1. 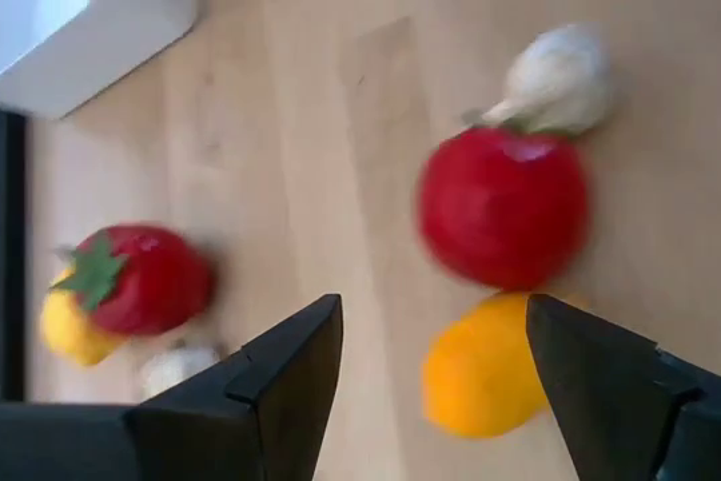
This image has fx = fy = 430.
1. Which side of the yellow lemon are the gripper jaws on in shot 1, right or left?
right
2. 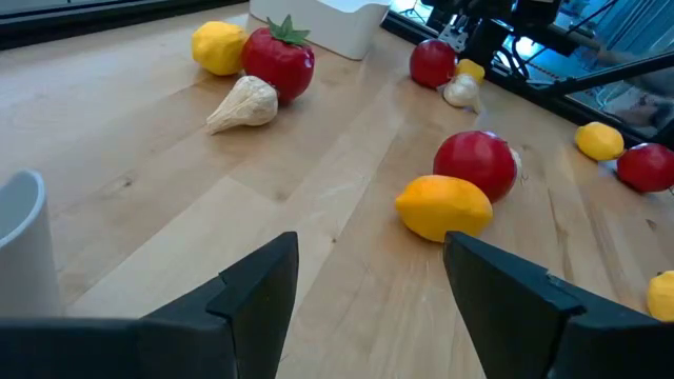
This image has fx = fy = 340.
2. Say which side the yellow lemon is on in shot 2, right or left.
right
